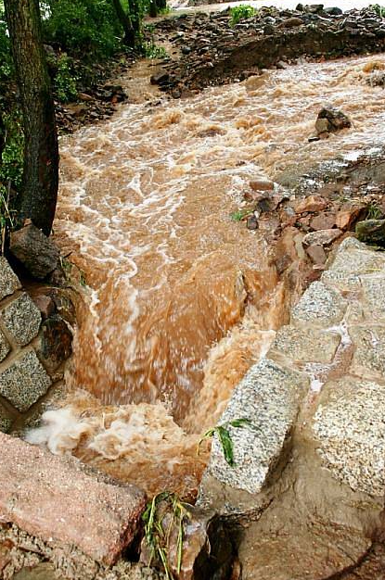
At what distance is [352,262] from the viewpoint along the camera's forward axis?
3.12 meters

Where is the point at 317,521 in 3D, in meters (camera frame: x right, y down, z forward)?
(0.49, 0.91, 1.90)

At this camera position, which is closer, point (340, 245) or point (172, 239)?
point (340, 245)

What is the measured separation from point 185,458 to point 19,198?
9.74 feet

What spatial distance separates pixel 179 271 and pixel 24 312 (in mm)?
1480

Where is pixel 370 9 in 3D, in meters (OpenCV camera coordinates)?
(4.66, -7.35, 12.43)

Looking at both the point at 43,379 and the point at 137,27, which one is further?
the point at 137,27

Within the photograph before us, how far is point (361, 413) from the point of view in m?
2.03

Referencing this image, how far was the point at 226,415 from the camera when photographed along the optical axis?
82.7 inches

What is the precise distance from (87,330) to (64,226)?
1665mm

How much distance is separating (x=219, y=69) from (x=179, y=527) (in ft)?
32.3

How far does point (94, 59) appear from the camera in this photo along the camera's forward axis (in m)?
10.9

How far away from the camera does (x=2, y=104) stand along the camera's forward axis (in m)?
6.76

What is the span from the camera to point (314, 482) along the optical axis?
1991mm

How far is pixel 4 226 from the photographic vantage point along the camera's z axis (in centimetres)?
390

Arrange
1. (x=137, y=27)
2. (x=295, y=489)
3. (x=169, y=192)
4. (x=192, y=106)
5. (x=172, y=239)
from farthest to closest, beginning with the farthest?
(x=137, y=27)
(x=192, y=106)
(x=169, y=192)
(x=172, y=239)
(x=295, y=489)

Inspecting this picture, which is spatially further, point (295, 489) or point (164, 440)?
point (164, 440)

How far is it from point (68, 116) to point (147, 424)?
6665 mm

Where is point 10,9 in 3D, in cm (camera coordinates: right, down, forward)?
(-151, -232, 394)

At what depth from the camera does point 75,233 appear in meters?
5.09

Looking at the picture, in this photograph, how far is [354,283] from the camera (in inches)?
113

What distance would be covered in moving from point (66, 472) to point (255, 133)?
234 inches

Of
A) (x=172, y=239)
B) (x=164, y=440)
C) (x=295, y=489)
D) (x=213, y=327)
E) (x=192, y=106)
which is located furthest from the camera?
(x=192, y=106)
